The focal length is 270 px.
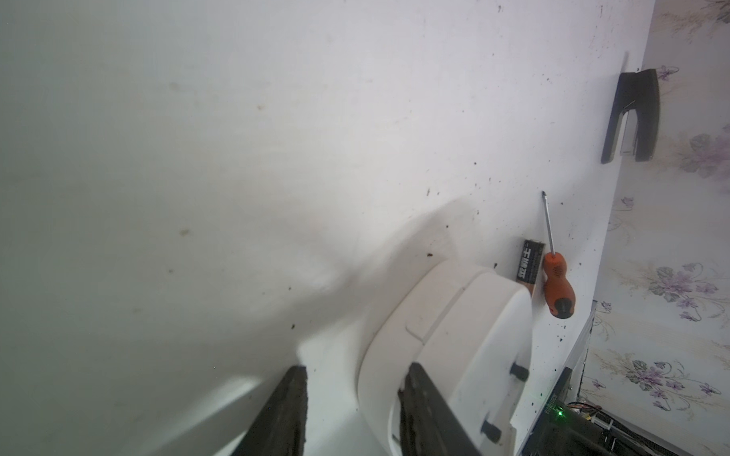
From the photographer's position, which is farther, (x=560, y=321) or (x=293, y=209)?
(x=560, y=321)

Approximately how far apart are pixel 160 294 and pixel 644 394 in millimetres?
990

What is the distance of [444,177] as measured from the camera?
130 millimetres

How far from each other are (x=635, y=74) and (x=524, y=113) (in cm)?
30.8

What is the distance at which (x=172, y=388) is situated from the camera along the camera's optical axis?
0.228 ft

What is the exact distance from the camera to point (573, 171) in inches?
11.47

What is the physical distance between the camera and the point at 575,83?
240 mm

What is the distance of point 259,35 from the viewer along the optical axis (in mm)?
65

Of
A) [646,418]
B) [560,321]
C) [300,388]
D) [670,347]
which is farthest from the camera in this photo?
[646,418]

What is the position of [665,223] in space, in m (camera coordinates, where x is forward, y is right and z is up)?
(0.551, 0.593, 0.008)

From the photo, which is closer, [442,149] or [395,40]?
[395,40]

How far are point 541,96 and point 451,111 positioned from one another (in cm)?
11.6

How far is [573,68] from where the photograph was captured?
0.23 meters

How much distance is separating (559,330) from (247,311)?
0.48 metres

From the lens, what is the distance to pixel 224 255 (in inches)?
2.78

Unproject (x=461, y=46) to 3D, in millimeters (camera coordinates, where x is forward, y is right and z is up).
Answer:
(120, 43, 76)

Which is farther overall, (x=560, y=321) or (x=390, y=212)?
(x=560, y=321)

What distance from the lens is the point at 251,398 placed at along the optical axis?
0.281 feet

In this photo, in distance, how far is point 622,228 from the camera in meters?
0.60

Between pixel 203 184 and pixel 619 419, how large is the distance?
1.06 metres

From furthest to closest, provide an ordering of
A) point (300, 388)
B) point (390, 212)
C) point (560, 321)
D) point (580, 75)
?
point (560, 321)
point (580, 75)
point (390, 212)
point (300, 388)

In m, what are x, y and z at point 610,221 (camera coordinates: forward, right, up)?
(0.606, 0.537, 0.014)

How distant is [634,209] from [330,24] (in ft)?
2.48
